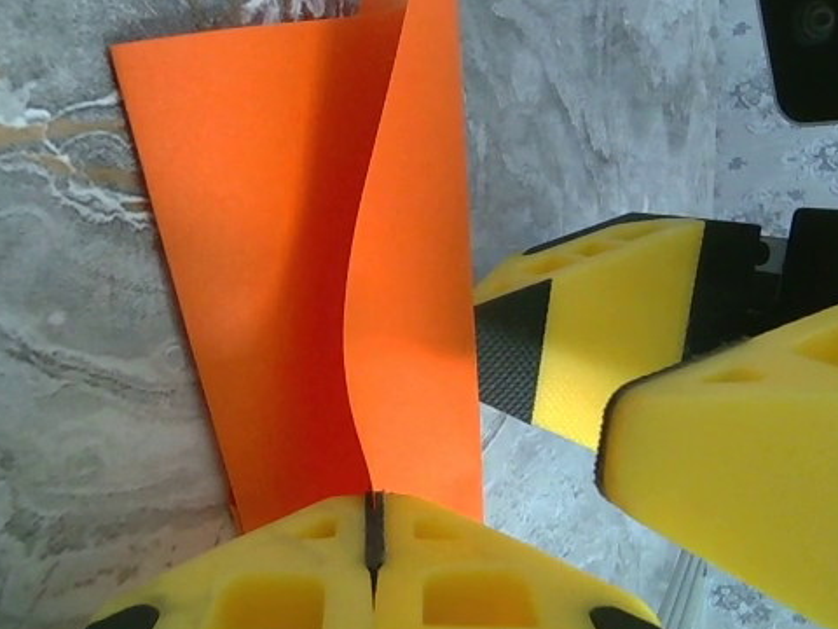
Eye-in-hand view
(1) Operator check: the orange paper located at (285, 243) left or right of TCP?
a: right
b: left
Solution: b
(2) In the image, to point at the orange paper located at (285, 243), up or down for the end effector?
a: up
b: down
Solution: a
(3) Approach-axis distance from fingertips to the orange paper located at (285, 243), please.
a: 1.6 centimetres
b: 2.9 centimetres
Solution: a
